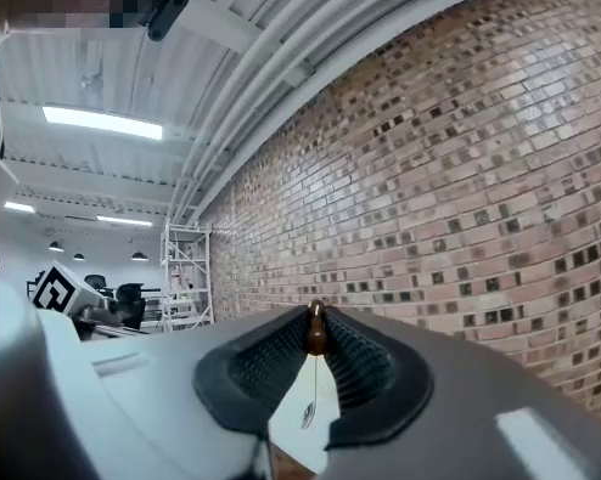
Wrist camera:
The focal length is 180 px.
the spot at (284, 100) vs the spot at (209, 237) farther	the spot at (209, 237)
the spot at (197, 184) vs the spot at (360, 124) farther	the spot at (197, 184)
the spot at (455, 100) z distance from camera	47.7 centimeters
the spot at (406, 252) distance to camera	68.3 centimeters
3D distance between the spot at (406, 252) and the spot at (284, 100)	163.9 centimeters
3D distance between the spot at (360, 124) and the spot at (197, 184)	258.1 centimeters
